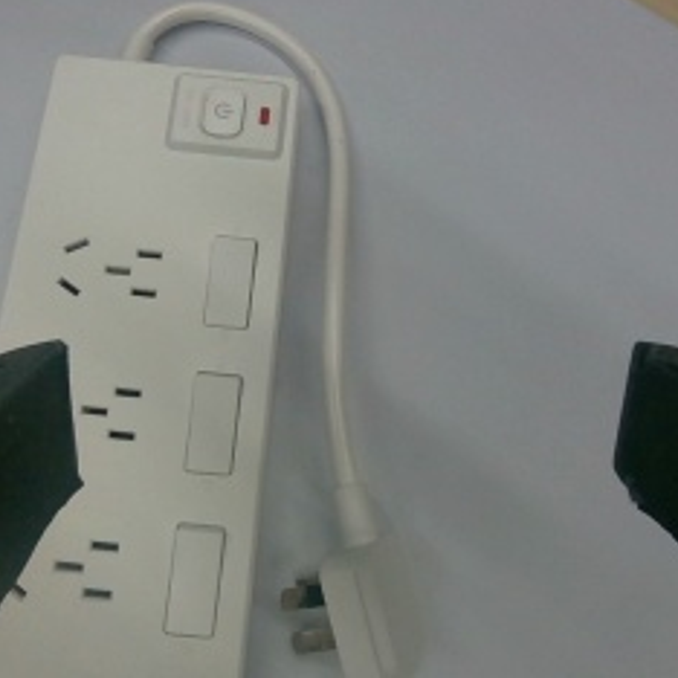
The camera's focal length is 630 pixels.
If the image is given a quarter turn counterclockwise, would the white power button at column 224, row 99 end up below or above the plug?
Below

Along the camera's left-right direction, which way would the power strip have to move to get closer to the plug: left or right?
Right

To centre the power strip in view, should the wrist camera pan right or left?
Left

